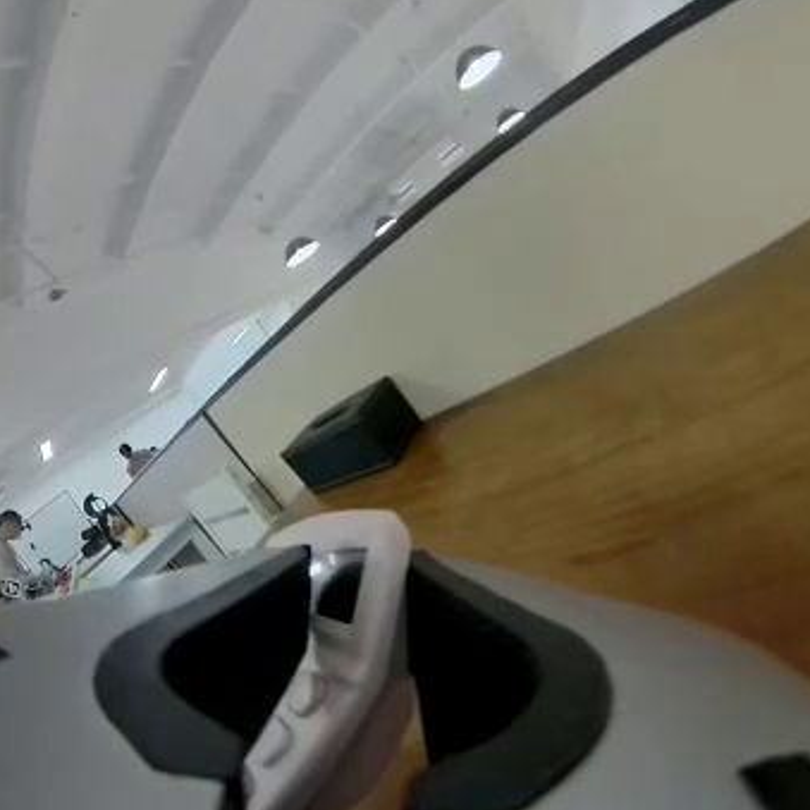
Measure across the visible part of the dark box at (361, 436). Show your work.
Real span ≈ 22.5 cm
Edges: (297, 477), (411, 406)
Span in pixels = √((411 − 297)² + (477 − 406)²) = 134 px
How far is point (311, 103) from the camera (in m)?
3.547
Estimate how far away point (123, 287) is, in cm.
393.4
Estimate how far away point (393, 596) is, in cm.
9.6
